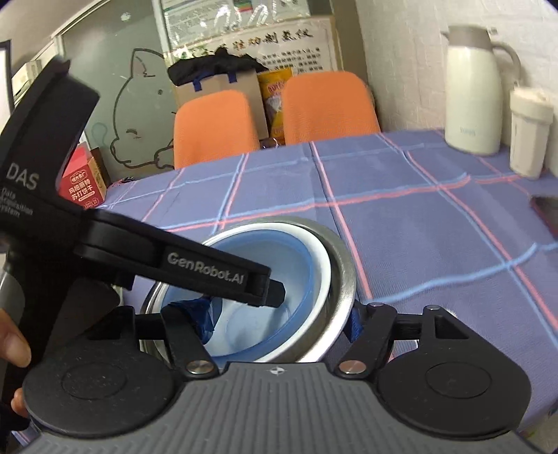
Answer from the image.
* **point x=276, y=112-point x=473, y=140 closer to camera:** point x=473, y=140
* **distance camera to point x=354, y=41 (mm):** 1104
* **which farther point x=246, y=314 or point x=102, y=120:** point x=102, y=120
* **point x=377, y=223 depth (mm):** 275
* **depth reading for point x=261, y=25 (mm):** 1079
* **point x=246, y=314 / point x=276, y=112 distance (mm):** 1258
